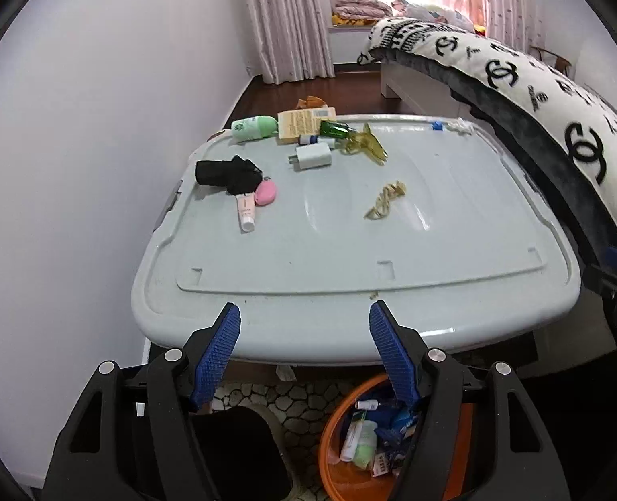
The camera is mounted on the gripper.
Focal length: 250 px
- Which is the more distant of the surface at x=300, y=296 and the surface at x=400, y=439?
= surface at x=400, y=439
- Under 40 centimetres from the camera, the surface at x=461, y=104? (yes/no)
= no
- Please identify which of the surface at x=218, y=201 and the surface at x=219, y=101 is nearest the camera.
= surface at x=218, y=201
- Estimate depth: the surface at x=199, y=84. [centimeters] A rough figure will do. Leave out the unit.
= 84
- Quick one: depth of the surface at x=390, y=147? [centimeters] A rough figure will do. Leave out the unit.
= 39
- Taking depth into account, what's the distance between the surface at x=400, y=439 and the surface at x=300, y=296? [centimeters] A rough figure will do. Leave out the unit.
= 34
